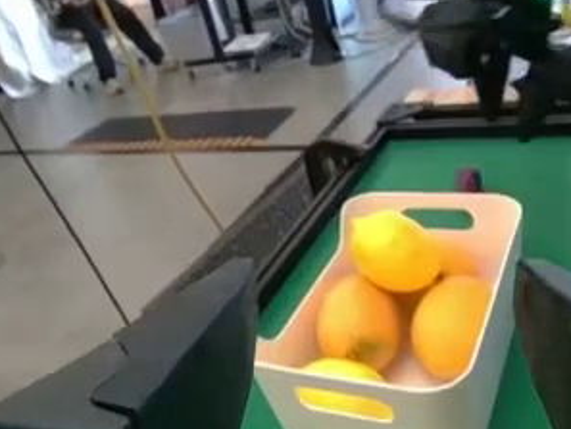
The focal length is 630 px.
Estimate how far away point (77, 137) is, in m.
3.838
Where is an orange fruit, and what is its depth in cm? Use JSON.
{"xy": [358, 316], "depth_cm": 40.9}
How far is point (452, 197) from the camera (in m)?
0.467
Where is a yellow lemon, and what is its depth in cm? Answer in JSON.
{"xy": [397, 254], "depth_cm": 41.1}
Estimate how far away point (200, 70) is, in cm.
454.0
